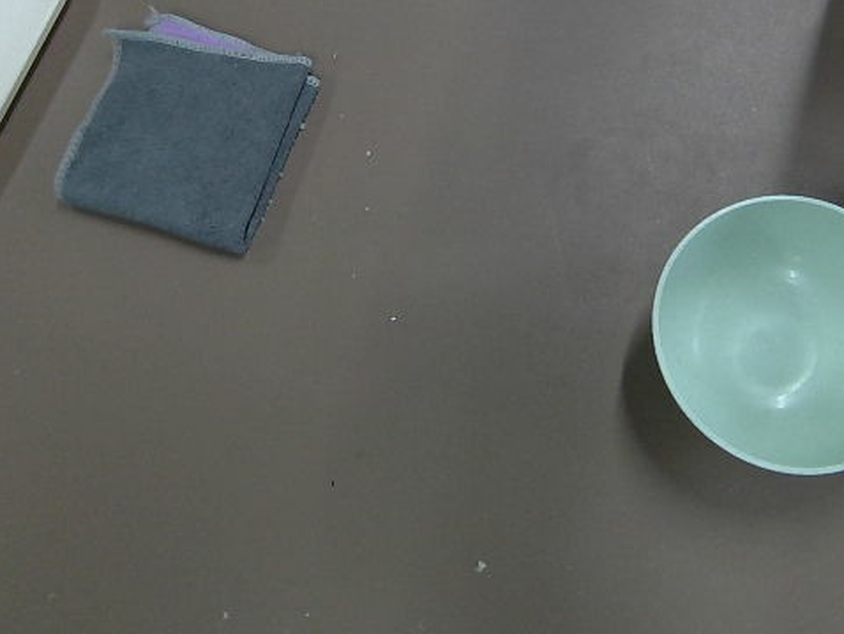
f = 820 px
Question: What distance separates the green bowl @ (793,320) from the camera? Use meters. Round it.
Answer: 0.44 m

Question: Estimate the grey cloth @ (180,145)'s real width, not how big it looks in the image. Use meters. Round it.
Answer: 0.13 m

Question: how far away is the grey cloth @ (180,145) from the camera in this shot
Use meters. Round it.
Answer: 0.49 m

